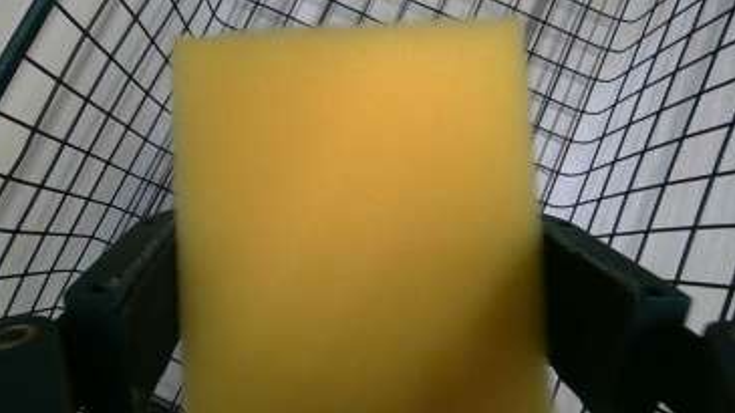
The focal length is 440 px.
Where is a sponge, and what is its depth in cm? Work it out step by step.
Position in the image: (357, 236)
Edge pixels: (177, 249), (539, 232)
Size in the image = √((539 - 177)² + (249 - 232)²) = 362 px
Physical size ≈ 6.8 cm
Depth = focal length · physical size / size in the image = 440 · 6.8 / 362 = 8.3 cm
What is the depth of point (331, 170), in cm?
8.0
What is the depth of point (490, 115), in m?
0.081
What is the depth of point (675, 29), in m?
0.168
